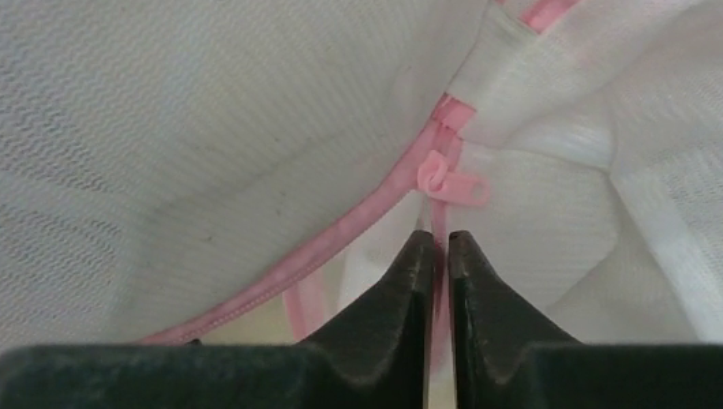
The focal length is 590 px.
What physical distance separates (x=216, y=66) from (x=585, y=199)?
10.3 centimetres

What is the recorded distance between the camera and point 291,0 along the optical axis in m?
0.098

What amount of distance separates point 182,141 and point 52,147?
18 millimetres

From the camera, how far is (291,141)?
0.374 feet

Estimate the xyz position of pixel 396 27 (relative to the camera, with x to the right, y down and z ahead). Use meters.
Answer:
(0.007, -0.034, 0.113)

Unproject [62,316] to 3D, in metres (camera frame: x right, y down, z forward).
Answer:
(-0.051, 0.019, 0.111)

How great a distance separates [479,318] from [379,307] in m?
0.016

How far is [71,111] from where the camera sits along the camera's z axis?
9.1 centimetres

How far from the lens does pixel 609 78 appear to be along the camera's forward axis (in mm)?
136

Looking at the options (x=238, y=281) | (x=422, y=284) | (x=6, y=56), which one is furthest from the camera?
(x=238, y=281)

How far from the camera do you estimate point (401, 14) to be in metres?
0.112

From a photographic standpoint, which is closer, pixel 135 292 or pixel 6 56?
pixel 6 56

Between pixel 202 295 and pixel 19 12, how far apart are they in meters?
0.062

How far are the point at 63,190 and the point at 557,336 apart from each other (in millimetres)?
77

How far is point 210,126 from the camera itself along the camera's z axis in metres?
0.102

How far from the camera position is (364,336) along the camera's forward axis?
83 millimetres

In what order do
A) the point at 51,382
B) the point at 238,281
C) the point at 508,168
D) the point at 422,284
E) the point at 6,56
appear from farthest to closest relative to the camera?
the point at 508,168
the point at 238,281
the point at 422,284
the point at 6,56
the point at 51,382

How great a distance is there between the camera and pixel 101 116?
0.094 m

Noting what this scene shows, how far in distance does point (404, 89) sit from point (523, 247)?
0.198 feet

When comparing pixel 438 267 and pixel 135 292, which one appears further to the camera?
pixel 438 267

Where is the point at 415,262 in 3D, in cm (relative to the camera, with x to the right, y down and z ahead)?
(1.1, 1.1, 11.8)

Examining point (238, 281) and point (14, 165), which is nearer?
point (14, 165)

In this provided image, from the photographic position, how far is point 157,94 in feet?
0.312
